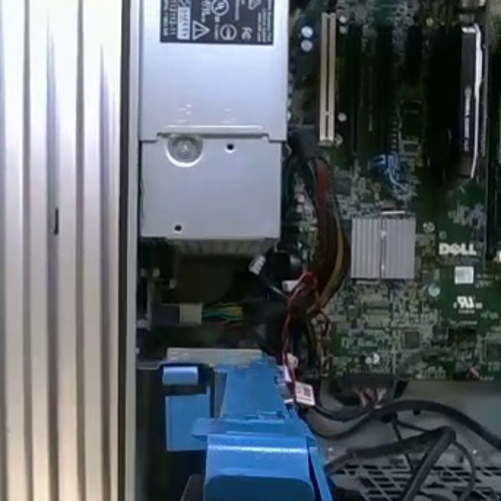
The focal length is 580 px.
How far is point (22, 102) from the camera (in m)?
0.416
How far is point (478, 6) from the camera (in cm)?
33.2
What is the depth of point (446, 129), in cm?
35.1
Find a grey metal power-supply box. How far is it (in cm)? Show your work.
Pixel: (213, 16)
Endpoints: (139, 106), (287, 108)
Span in pixels = √((287 − 139)² + (108 − 106)²) = 148 px
Physical span ≈ 6.5 cm
Distance from the camera = focal length × physical span / span in pixels = 580 × 6.5 / 148 = 25.5 cm
